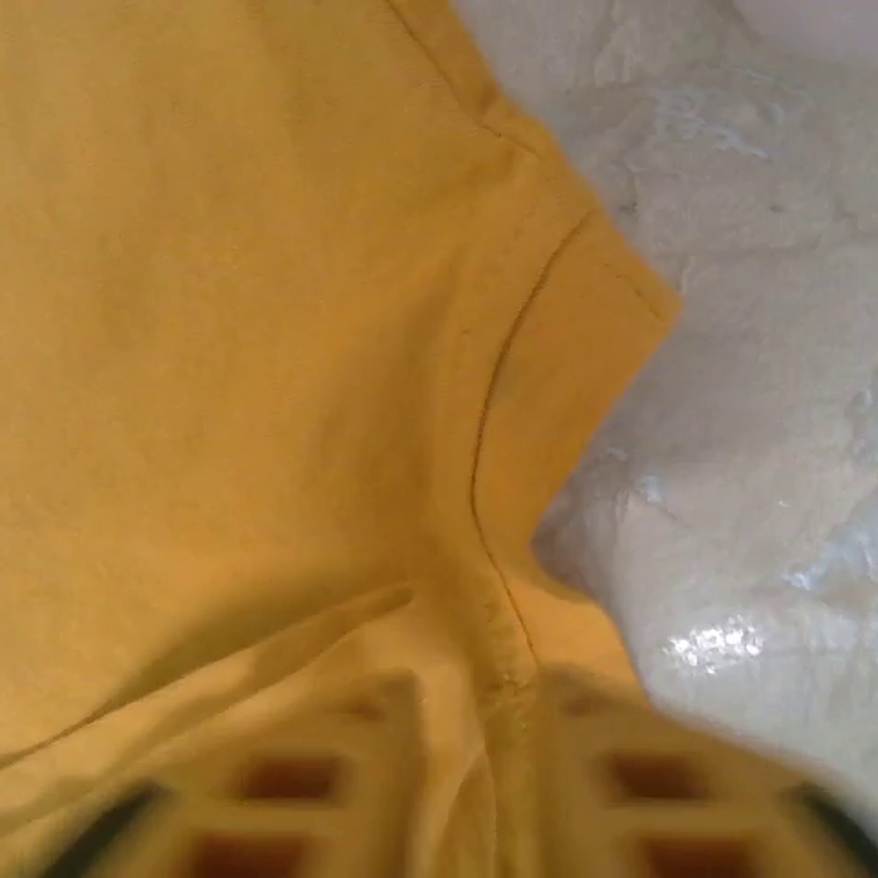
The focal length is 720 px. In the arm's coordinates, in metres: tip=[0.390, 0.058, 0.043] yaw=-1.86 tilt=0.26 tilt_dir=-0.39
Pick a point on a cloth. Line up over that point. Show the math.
Cloth: at (271, 321)
Going straight down, the gripper lands at: (475, 606)
Error right in the picture ≈ -0.031 m
Error up in the picture ≈ 0.046 m
Picture right, in the arm's axes = (cos(yaw), sin(yaw)) = (cos(-1.86), sin(-1.86)) = (-0.285, -0.958)
Picture up, in the arm's axes = (-sin(yaw), cos(yaw)) = (0.958, -0.285)
Move = error right * picture right + error up * picture up = -0.031 * (-0.285, -0.958) + 0.046 * (0.958, -0.285) = (0.053, 0.017) m
Goal = tip + move = (0.390, 0.058) + (0.053, 0.017) = (0.443, 0.075) m
Distance to move = sqrt(0.053^2 + 0.017^2) = 0.056 m
Already lined up (within 0.02 m)? 0.056 >= 0.02, so no
